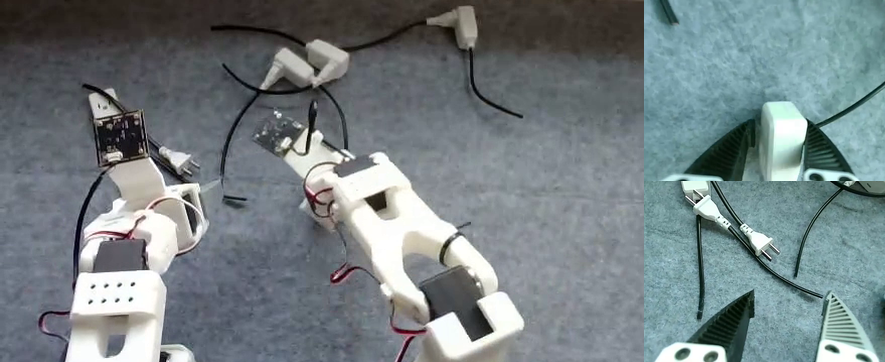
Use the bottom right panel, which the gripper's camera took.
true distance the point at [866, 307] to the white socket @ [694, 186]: 23.0cm.
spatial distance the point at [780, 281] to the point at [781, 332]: 5.3cm.
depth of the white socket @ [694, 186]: 18.5cm.
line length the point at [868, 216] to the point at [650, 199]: 26.7cm.
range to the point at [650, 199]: 19.7cm.
